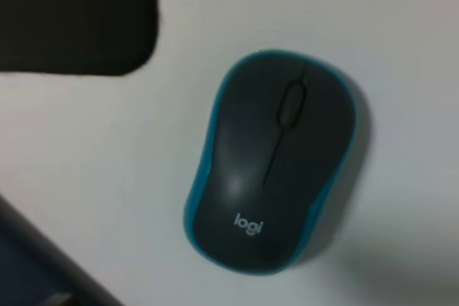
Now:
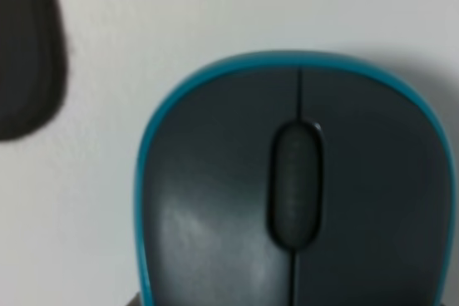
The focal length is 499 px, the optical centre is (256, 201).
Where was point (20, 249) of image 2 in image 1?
[118, 142]
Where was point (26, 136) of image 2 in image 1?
[131, 68]
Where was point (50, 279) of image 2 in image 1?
[134, 164]
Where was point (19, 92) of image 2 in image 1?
[131, 41]
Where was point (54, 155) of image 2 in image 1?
[147, 80]
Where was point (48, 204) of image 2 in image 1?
[140, 112]
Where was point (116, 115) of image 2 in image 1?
[186, 57]
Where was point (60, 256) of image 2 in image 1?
[142, 148]
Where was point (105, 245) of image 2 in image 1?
[171, 141]
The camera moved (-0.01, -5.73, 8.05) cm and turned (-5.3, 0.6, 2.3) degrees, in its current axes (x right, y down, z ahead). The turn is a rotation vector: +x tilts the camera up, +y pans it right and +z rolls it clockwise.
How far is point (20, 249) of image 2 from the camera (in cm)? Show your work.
In image 1: (118, 142)
Lens distortion: small
Corrected for the turn = (118, 142) rotated by (5.3, -0.6, -2.3) degrees = (107, 100)
Shift in y = 100 - 249 = -149 px
Pixels from centre = 100 - 201 = -101 px
Depth = (focal length * move down - pixels from centre * move ahead) / shift = (499 * (-5.73) - (-101) * 8.05) / (-149) = (-2859.27 - (-813.05)) / (-149) = -2046.22 / (-149) = 13.7 cm
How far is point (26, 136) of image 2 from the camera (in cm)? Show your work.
In image 1: (131, 68)
Lens distortion: small
Corrected for the turn = (131, 68) rotated by (5.3, -0.6, -2.3) degrees = (115, 22)
Shift in y = 22 - 136 = -114 px
Pixels from centre = 22 - 201 = -179 px
Depth = (focal length * move down - pixels from centre * move ahead) / shift = (499 * (-5.73) - (-179) * 8.05) / (-114) = (-2859.27 - (-1440.95)) / (-114) = -1418.32 / (-114) = 12.4 cm
